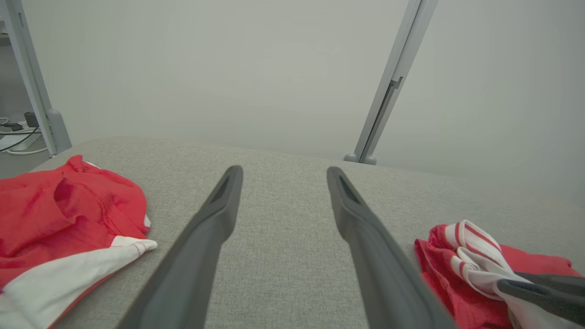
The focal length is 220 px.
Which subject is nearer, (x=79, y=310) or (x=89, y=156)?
(x=79, y=310)

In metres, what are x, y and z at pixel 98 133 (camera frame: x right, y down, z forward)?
(-0.624, -0.081, 0.709)

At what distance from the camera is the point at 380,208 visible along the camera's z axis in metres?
0.316

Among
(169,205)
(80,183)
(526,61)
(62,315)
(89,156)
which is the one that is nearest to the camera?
(62,315)

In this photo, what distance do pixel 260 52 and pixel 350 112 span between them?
12.16 inches

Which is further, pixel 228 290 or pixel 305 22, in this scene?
pixel 305 22

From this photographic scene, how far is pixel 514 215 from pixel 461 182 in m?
0.103

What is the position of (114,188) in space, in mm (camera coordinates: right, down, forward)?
(-187, 32, 232)

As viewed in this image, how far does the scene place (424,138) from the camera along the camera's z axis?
2.367ft

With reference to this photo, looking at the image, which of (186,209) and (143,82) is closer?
(186,209)

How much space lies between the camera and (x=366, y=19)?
0.552 m

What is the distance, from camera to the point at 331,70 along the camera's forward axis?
0.614 m

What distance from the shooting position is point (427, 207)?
0.336 meters

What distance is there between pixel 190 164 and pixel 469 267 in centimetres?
35.7

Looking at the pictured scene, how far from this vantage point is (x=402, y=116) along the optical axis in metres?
0.685

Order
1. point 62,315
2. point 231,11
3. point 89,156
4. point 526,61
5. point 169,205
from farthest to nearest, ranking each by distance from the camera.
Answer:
point 526,61 > point 231,11 > point 89,156 > point 169,205 > point 62,315

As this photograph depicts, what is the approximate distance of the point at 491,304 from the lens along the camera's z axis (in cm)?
18.2

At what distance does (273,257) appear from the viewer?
225 millimetres

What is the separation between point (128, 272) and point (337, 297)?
7.28 inches

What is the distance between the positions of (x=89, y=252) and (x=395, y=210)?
33.7cm

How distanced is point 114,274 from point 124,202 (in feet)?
0.239

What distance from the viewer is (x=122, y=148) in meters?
0.367

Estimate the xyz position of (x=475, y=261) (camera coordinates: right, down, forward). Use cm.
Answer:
(16.4, 9.2, 19.4)
